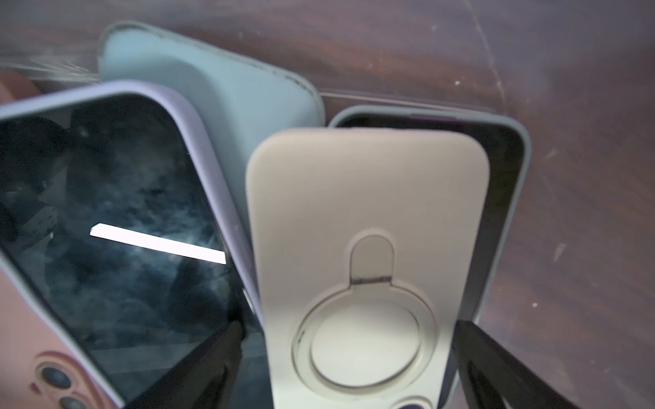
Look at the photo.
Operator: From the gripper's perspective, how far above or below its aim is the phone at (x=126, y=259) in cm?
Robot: up by 3.4 centimeters
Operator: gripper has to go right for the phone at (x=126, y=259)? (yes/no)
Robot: no
